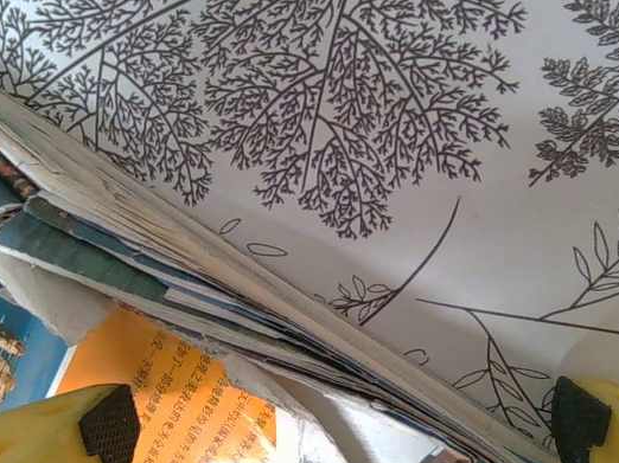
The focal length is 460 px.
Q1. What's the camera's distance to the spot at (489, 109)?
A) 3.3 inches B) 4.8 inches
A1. A

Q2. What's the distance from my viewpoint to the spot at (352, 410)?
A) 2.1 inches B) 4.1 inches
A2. B

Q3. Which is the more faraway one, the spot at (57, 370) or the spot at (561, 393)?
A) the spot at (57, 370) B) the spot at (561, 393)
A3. A

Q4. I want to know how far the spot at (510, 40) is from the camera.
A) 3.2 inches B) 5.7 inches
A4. A

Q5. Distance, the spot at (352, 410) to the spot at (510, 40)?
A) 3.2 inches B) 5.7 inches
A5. A

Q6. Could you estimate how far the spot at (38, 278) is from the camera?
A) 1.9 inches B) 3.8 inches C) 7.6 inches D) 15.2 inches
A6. B

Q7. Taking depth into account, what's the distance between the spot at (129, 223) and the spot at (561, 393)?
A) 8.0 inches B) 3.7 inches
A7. B

